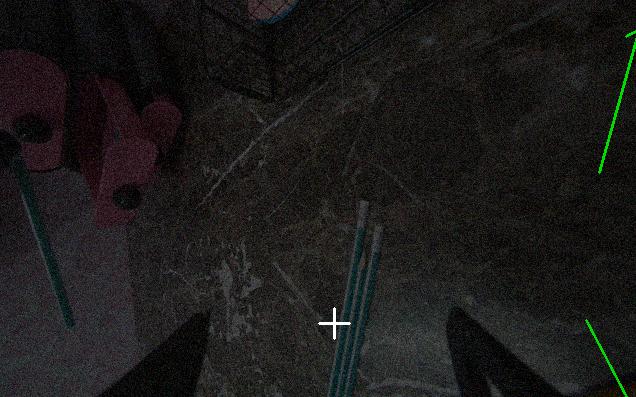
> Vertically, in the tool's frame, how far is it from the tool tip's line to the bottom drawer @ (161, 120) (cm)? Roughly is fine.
4 centimeters up
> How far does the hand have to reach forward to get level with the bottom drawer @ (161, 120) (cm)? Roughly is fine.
approx. 28 centimeters
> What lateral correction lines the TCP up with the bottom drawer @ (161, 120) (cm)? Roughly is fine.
24 centimeters to the left
